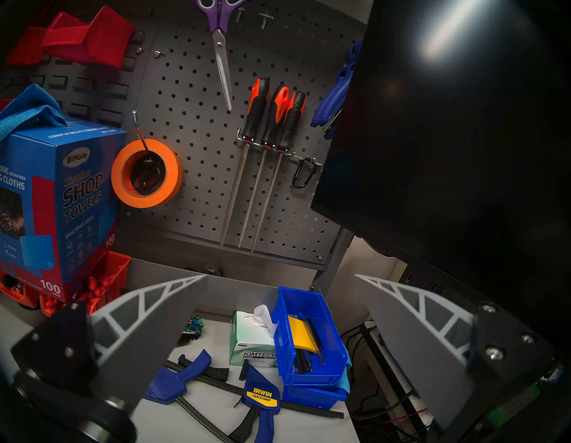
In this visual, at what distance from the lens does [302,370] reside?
370 millimetres

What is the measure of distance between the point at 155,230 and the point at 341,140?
1.303 ft

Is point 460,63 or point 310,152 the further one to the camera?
point 310,152

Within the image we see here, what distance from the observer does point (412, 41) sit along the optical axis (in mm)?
170

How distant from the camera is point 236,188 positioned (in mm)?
397

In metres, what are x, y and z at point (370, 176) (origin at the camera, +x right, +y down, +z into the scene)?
(0.092, -0.045, 0.219)

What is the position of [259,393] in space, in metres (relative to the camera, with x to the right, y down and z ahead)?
(-0.042, 0.326, 0.370)

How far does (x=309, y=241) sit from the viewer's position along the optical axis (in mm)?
494

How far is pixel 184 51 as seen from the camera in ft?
1.090

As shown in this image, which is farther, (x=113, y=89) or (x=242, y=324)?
(x=242, y=324)

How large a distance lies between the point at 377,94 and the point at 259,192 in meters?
0.280

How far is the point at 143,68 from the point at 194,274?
407 millimetres

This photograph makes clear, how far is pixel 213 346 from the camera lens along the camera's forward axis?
46.3cm

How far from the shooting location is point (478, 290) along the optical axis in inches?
6.02

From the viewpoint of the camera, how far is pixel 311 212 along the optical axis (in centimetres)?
46.9

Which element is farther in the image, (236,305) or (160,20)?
(236,305)

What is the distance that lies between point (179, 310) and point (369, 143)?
220mm

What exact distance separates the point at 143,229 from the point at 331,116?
415mm

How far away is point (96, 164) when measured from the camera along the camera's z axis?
286 millimetres

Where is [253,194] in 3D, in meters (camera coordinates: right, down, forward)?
(-0.054, -0.048, 0.409)

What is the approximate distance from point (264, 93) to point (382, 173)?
253mm

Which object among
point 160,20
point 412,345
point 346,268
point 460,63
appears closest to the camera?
point 412,345

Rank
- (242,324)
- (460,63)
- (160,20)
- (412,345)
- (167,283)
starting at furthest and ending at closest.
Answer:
1. (242,324)
2. (160,20)
3. (460,63)
4. (167,283)
5. (412,345)
